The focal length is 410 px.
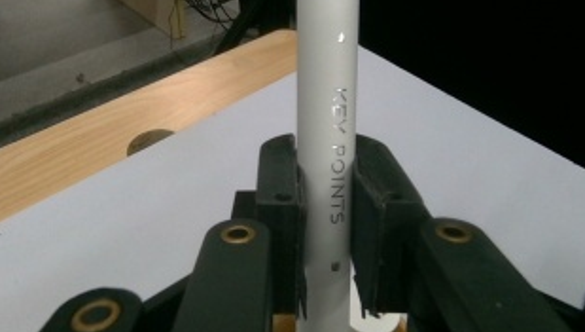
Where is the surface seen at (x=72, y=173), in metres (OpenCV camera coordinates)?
(-0.181, 0.006, 0.331)

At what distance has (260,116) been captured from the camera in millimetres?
368

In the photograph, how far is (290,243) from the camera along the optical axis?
0.078 metres

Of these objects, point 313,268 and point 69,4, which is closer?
point 313,268

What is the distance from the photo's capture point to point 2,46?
4.705 ft

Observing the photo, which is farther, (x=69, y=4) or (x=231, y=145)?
(x=69, y=4)

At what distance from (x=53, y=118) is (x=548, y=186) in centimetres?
129.1

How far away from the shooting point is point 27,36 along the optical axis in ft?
4.894

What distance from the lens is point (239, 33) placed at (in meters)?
1.322

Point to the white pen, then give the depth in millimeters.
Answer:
(328,109), 88 millimeters

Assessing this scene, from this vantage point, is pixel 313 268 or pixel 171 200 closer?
pixel 313 268

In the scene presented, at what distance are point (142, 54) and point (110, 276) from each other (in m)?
1.393

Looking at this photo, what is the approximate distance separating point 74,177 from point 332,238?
0.301 meters

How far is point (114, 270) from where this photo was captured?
0.838ft

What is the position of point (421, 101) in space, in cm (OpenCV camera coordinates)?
(12.6, -6.4, 40.6)

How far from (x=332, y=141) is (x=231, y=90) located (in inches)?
13.78

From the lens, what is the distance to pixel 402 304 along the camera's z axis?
0.269 feet

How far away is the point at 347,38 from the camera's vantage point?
0.282 feet
